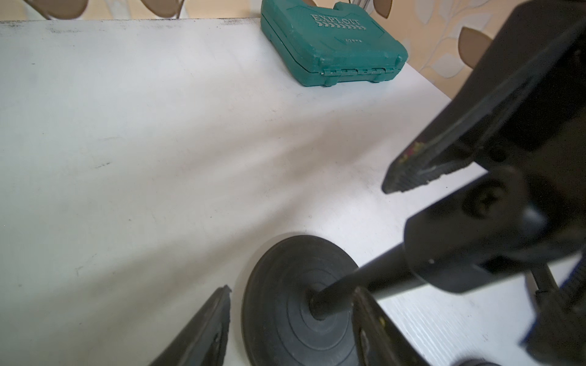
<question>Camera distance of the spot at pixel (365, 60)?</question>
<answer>around 34.9 cm</answer>
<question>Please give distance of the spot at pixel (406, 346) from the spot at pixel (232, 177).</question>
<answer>around 19.0 cm</answer>
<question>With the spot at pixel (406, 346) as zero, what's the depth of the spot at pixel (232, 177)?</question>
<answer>around 15.5 cm</answer>
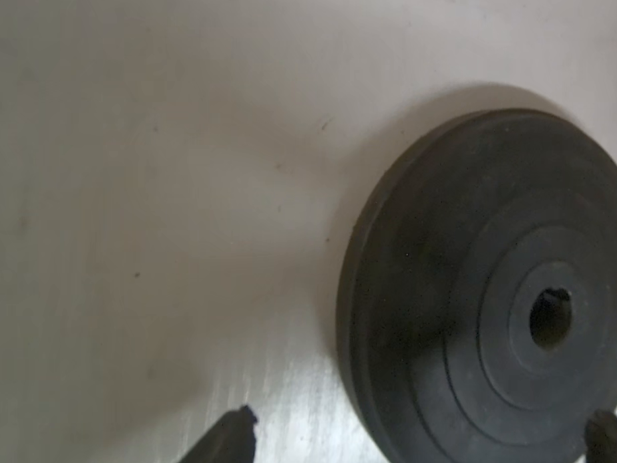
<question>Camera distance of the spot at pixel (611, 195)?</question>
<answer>around 12.5 cm</answer>
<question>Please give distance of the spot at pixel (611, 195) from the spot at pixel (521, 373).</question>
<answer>around 6.1 cm</answer>
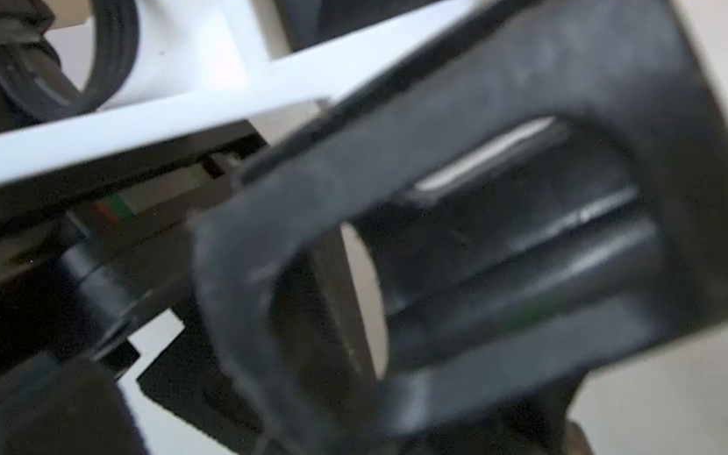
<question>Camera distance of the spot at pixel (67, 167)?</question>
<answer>around 11.9 cm</answer>
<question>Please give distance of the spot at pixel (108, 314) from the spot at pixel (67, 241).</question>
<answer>around 1.7 cm</answer>
